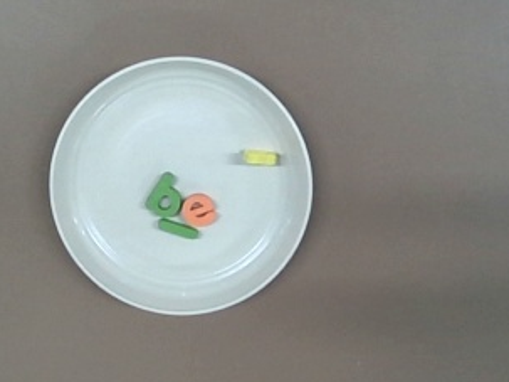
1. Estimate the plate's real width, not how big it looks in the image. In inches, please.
7.7 in.
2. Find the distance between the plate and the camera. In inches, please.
19.5 in.
